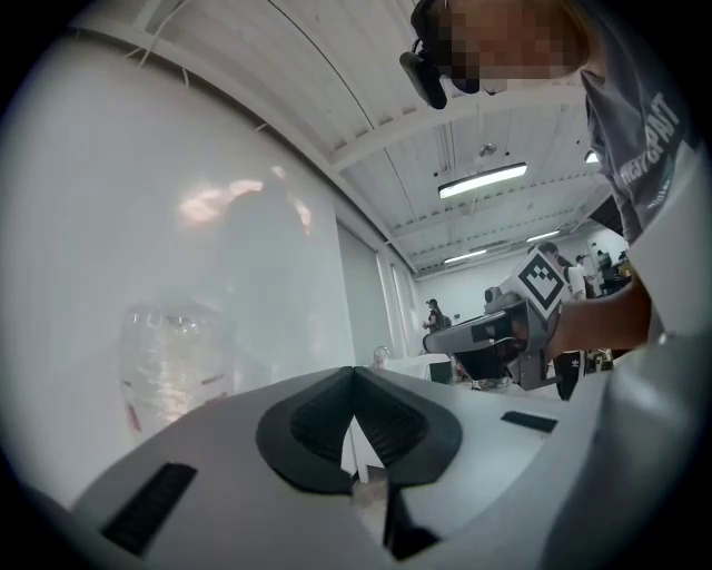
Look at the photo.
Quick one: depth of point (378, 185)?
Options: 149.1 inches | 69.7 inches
69.7 inches

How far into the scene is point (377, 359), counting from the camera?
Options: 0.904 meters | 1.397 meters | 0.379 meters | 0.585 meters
1.397 meters

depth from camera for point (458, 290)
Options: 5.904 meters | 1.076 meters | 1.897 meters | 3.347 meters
3.347 meters

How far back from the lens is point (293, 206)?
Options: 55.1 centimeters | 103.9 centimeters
103.9 centimeters

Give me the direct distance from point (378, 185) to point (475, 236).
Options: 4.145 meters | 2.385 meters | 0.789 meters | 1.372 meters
2.385 meters

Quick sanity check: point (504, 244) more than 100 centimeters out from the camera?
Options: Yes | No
Yes

